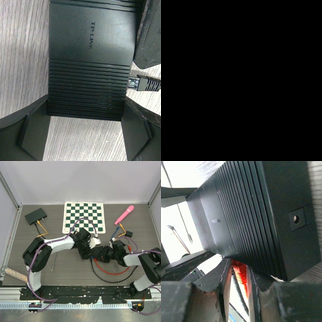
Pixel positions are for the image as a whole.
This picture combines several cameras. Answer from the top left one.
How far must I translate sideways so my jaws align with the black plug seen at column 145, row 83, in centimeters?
5.5 right
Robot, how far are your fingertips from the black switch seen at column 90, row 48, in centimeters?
5.7
